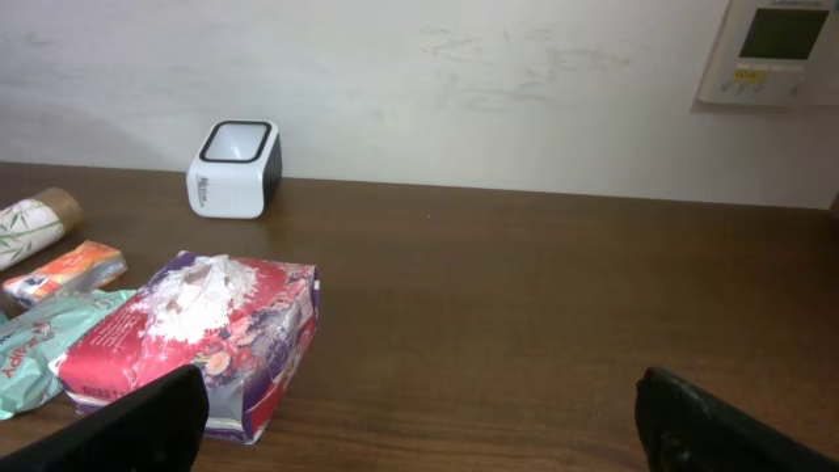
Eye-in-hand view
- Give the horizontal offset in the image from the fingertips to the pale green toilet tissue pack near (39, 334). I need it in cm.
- 25.9 centimetres left
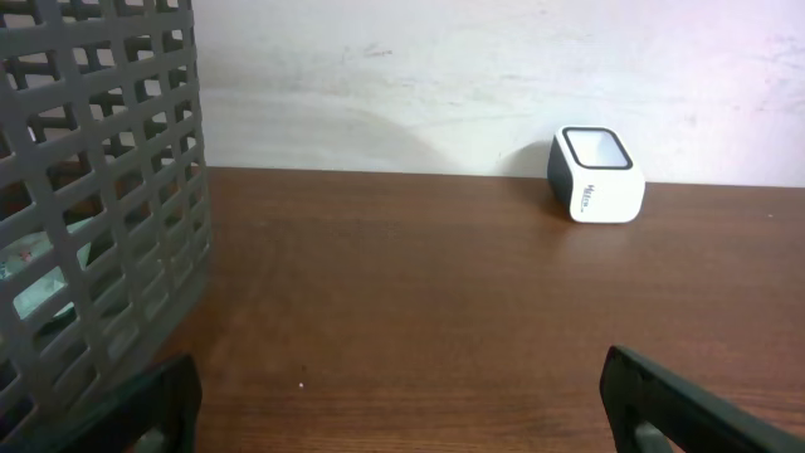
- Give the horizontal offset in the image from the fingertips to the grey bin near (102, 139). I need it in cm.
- 15.5 centimetres left
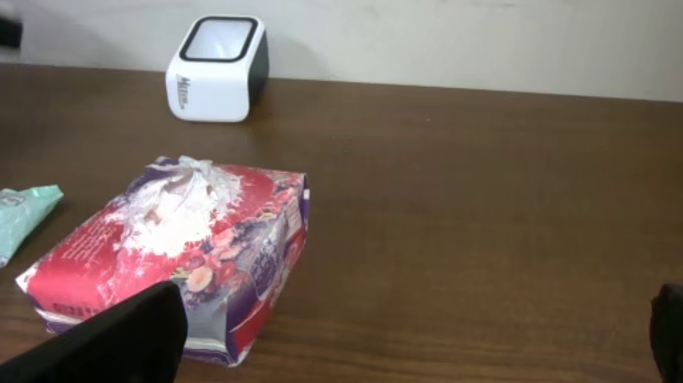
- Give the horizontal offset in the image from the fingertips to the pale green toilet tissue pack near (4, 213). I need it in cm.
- 29.4 centimetres left
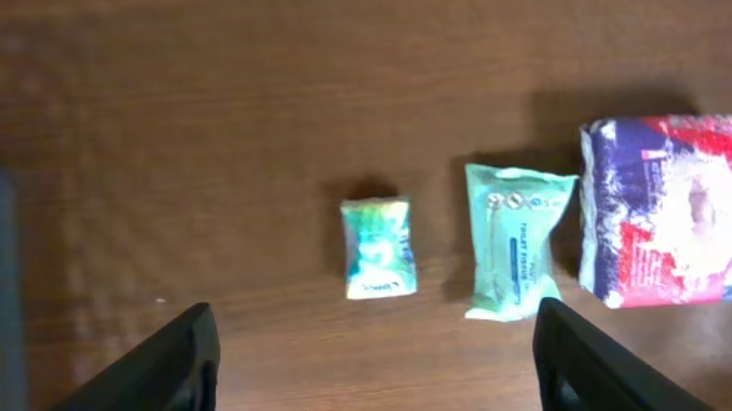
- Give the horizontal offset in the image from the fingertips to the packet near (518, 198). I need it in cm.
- 10.3 centimetres right
